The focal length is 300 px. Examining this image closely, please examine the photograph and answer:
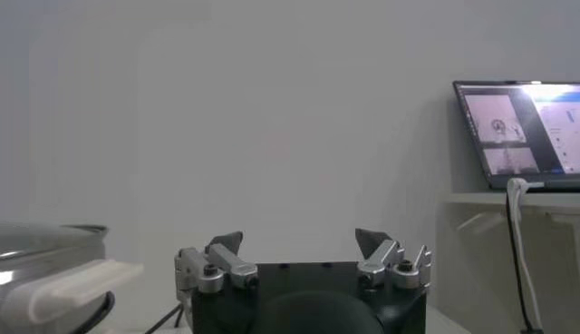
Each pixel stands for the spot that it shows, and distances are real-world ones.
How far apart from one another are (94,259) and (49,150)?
436 millimetres

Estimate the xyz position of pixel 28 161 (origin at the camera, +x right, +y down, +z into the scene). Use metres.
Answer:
(-0.494, -0.021, 0.554)

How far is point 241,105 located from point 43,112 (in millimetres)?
372

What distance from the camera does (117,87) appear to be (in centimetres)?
57.9

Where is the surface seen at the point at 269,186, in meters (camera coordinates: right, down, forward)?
(-0.045, 0.029, 0.610)

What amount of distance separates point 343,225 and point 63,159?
0.564m

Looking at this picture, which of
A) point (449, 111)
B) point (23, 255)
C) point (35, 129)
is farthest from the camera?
point (449, 111)

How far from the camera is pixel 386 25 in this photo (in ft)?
2.142

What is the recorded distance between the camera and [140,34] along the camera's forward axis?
584mm

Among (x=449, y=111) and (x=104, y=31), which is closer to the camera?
(x=104, y=31)

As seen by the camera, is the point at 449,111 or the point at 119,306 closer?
the point at 119,306

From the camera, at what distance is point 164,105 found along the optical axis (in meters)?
0.592

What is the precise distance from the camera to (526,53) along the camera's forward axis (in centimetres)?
69.7

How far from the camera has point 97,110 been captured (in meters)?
0.574

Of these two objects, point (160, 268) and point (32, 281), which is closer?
point (32, 281)

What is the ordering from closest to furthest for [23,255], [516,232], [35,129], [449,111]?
[23,255]
[516,232]
[35,129]
[449,111]

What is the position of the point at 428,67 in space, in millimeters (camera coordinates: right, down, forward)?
(304, -233, 662)

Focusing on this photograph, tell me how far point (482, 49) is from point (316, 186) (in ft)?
1.649

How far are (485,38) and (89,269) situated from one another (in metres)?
0.846

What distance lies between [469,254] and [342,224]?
0.949ft

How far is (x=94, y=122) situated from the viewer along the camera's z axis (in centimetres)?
57.3

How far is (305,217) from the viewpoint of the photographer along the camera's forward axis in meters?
0.617

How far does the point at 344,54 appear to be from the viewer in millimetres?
638
